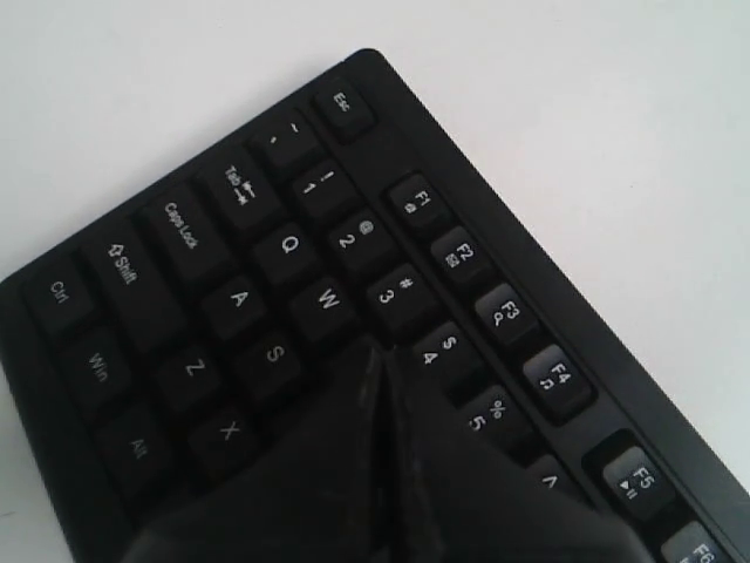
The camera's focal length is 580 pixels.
> In this picture, how far from the camera is the keyboard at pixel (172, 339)?
153 mm
> For alignment with the keyboard, what lateral step should the arm take?
54 mm left
